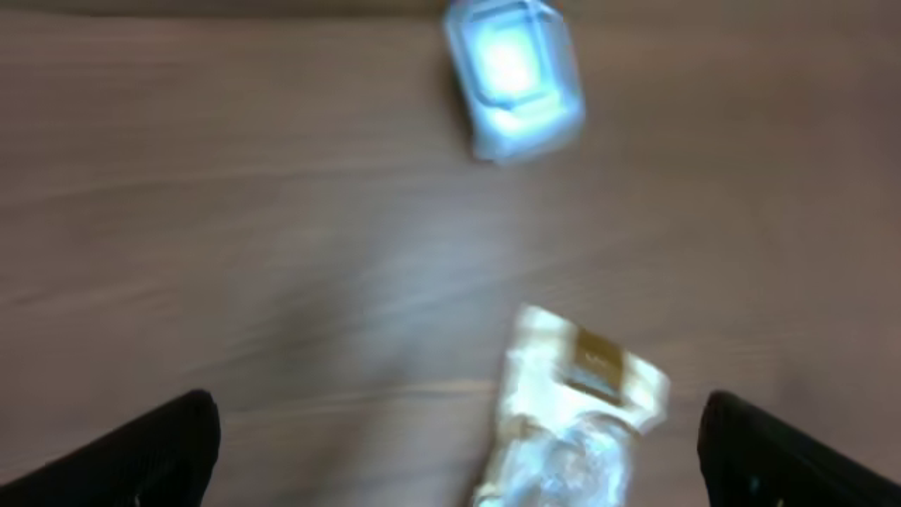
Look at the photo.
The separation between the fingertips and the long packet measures thirty-nine centimetres.
